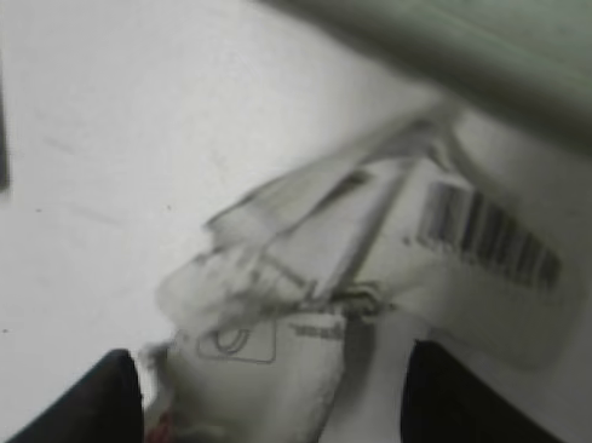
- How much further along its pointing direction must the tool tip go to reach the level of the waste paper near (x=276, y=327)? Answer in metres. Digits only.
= 0.01
